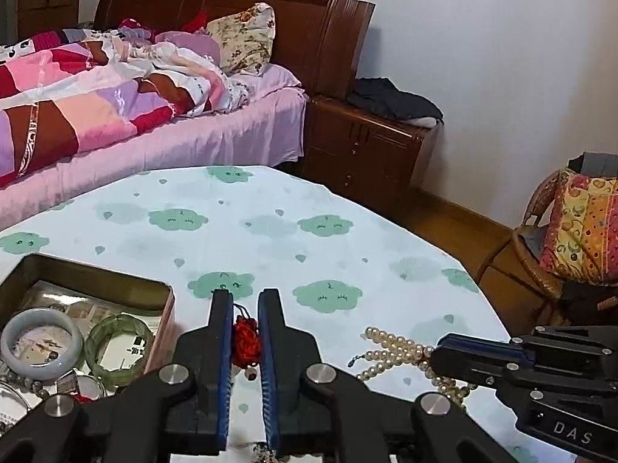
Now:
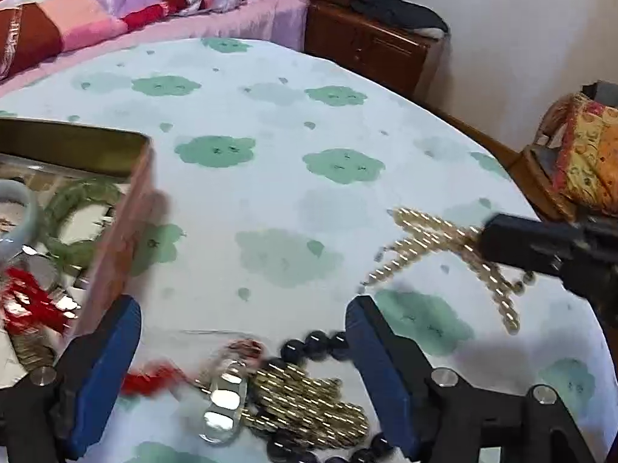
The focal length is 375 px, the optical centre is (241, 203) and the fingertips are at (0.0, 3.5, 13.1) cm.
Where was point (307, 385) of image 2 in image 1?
out of view
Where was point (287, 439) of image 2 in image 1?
out of view
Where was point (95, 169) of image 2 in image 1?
[124, 301]
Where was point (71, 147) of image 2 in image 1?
[104, 285]
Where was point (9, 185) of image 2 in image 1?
[54, 314]
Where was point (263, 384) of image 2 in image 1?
out of view
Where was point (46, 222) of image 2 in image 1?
[89, 348]
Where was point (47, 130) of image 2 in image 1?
[83, 271]
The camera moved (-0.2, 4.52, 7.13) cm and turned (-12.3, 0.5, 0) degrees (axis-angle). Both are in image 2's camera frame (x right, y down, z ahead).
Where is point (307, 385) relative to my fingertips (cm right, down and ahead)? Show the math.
In image 1: out of view, so can't triangulate
Depth ≈ 16.3 cm
Right of the camera ≈ 3.2 cm
Down from the camera ≈ 8.7 cm
Offset = (right, down, depth) - fingertips = (3.2, 8.7, 16.3) - (0.0, 3.5, 13.1) = (3.2, 5.2, 3.2) cm
If I closed now, would that point be between the fingertips? no
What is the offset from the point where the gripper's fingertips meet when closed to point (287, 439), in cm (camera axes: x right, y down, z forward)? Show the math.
In image 1: out of view, so can't triangulate
Depth ≈ 14.2 cm
Right of the camera ≈ 2.1 cm
Down from the camera ≈ 10.5 cm
Offset = (right, down, depth) - fingertips = (2.1, 10.5, 14.2) - (0.0, 3.5, 13.1) = (2.1, 7.0, 1.1) cm
If I closed now, would that point be between the fingertips? no
